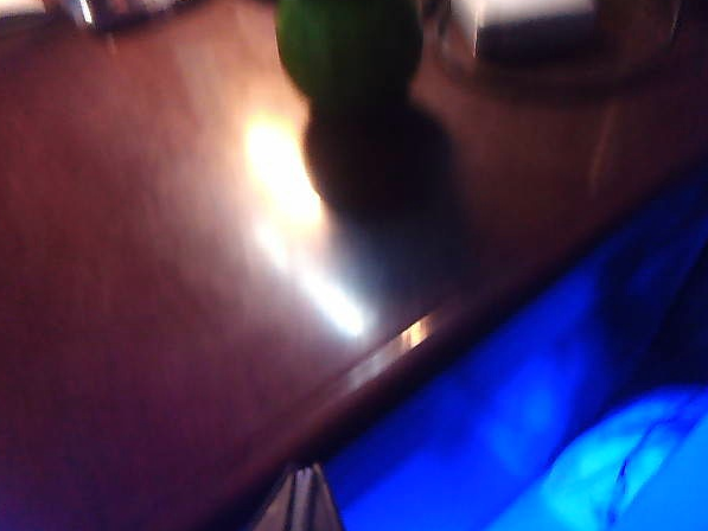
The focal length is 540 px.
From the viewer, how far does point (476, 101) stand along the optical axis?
317mm

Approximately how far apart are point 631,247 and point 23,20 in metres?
0.518

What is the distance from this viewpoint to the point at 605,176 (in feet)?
0.851

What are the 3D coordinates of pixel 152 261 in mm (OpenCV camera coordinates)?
(-91, -2, 243)

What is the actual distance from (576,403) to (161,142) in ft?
2.353

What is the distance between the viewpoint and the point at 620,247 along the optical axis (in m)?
0.248

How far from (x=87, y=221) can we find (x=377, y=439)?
181 millimetres

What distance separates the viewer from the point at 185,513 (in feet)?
0.536

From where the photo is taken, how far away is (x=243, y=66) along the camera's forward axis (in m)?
0.376

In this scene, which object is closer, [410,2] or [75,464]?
[75,464]

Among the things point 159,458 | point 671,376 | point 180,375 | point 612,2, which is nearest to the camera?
point 159,458

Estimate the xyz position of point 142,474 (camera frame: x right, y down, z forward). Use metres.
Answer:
(-0.067, 0.067, 0.173)

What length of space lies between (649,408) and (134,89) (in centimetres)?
84.1

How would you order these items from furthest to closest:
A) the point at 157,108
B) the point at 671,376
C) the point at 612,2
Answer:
1. the point at 671,376
2. the point at 612,2
3. the point at 157,108

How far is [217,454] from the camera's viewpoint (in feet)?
0.577

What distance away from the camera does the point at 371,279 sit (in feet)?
0.734

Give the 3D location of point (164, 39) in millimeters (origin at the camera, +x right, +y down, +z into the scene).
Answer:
(-148, -176, 422)

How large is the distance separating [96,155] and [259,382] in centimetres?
19.4

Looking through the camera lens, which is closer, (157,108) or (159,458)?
(159,458)

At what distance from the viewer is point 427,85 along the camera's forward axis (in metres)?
0.336

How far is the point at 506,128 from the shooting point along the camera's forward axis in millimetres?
295

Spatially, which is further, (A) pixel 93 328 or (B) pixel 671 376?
(B) pixel 671 376

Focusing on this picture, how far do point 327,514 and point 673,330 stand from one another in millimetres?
950
